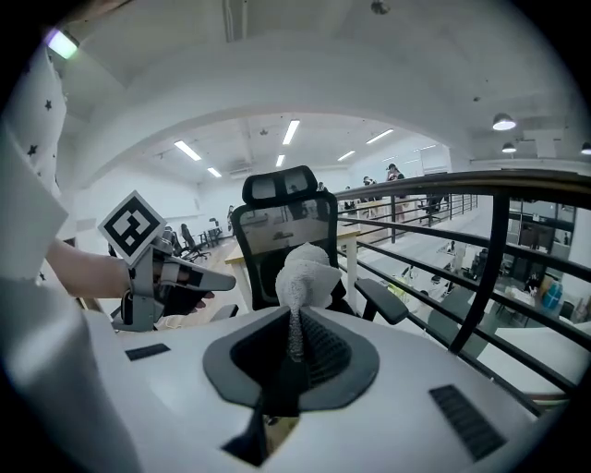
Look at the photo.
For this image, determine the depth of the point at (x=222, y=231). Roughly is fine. Close to 5.15 m.
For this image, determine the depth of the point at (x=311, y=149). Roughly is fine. Close to 4.21 m.
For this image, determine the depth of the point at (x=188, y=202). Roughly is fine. Close to 4.39 m.
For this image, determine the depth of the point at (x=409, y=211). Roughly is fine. Close to 2.29 m.
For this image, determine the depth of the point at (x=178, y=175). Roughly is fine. Close to 3.80 m.
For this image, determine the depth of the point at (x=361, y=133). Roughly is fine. Close to 3.39 m.
